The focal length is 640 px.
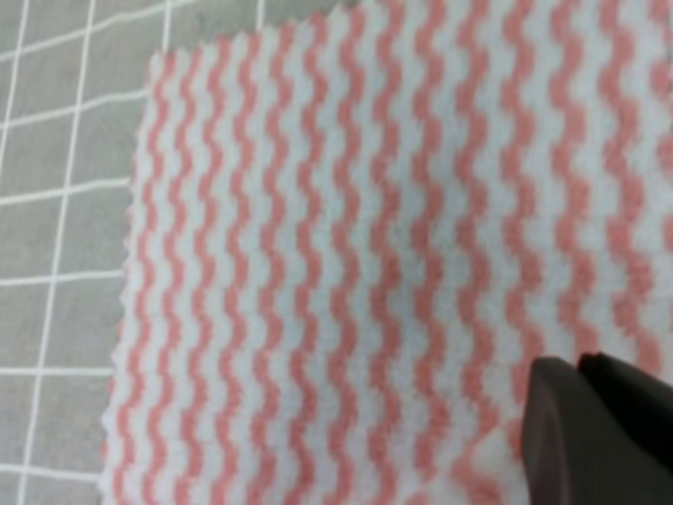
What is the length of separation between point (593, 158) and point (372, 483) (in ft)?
0.382

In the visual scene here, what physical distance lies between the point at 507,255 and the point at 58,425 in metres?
0.185

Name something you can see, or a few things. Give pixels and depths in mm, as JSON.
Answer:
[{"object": "striped cloth", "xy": [348, 241], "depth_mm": 216}]

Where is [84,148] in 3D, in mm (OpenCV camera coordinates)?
(-106, -54, 285)

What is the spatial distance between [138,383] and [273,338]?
2.36 inches

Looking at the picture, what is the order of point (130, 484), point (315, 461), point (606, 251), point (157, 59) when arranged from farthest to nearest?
point (157, 59) → point (130, 484) → point (315, 461) → point (606, 251)

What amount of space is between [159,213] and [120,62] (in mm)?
80

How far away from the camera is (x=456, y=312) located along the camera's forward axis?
19.5 centimetres

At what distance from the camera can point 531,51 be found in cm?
20.3

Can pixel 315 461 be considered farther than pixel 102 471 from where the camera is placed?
No

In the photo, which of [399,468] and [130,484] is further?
[130,484]

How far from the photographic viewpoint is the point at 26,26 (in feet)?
1.065

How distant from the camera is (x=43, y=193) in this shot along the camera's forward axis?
0.291 m

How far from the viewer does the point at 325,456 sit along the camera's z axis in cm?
20.3

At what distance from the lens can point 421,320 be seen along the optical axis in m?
0.199

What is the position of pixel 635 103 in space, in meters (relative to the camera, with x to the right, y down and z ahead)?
(0.090, -0.048, 0.186)

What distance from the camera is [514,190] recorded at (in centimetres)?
19.6

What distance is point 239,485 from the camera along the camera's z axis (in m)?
0.214
